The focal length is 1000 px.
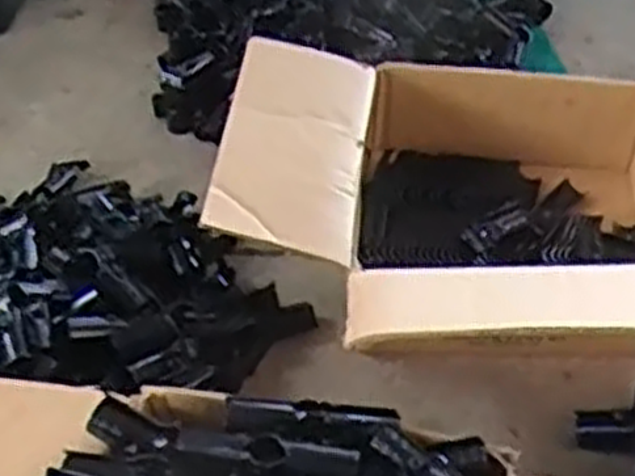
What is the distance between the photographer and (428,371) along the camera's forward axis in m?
0.962

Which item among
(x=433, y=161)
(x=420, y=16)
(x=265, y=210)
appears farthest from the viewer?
(x=420, y=16)

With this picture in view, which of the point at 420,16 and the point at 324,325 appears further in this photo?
the point at 420,16

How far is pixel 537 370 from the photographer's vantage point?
0.966m

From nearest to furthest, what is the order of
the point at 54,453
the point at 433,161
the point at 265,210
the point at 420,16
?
the point at 54,453 < the point at 265,210 < the point at 433,161 < the point at 420,16

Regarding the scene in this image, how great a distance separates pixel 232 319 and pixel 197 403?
185mm

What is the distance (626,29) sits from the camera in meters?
1.462

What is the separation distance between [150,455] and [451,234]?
52.2 centimetres

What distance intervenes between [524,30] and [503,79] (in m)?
0.301

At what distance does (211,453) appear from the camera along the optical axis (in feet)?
2.330

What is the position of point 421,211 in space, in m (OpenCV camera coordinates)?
(0.120, -0.030, 1.146)

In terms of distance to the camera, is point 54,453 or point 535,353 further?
point 535,353

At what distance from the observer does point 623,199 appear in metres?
1.123

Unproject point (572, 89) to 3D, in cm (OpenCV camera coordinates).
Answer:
(28.7, -16.7, 111.1)

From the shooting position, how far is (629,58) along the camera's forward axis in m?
1.372

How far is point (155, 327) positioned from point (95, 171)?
1.178 feet

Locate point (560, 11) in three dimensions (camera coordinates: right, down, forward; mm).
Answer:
(373, -348, 1513)

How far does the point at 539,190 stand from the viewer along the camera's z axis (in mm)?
1140

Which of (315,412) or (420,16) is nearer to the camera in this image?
(315,412)

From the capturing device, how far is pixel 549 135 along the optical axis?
1128 mm

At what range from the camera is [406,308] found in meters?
0.793

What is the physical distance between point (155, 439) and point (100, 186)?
0.530 m

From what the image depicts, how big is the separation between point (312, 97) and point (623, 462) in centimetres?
46.3
